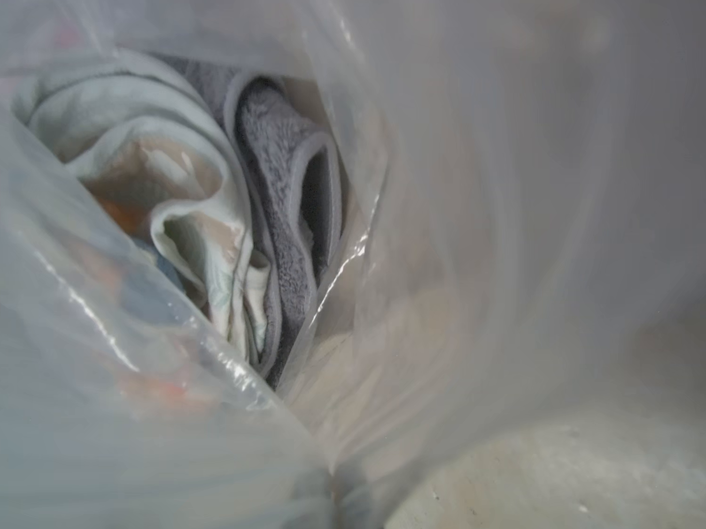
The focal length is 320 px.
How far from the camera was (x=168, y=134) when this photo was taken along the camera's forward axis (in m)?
0.104

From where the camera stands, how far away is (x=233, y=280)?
123mm

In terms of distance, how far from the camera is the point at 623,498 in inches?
3.49

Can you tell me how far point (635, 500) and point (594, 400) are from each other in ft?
0.082

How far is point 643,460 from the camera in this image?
8.4cm

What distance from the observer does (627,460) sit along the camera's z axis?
0.284ft

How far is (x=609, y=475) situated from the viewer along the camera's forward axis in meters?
0.091

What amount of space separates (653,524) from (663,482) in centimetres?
1.3

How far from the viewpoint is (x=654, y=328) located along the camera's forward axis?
0.081 metres

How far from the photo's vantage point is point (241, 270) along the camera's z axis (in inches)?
4.79

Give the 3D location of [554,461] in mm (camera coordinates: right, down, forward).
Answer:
(64, 59, 102)

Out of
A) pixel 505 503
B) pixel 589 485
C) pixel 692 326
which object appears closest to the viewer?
pixel 692 326

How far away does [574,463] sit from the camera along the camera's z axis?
0.320 ft

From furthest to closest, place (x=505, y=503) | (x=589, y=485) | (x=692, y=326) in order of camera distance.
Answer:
(x=505, y=503) → (x=589, y=485) → (x=692, y=326)

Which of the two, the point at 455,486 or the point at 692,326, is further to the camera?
the point at 455,486

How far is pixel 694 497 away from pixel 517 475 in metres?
0.047

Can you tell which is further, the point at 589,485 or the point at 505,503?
the point at 505,503

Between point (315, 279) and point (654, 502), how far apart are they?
119mm

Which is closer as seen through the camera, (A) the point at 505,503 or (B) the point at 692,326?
(B) the point at 692,326

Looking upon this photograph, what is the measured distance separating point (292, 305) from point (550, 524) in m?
0.118

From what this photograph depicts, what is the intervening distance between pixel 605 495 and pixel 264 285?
5.02 inches

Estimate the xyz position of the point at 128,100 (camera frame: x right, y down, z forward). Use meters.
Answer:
(-0.077, -0.052, 0.106)

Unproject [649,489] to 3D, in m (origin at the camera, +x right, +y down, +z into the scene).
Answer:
(0.077, 0.054, 0.084)
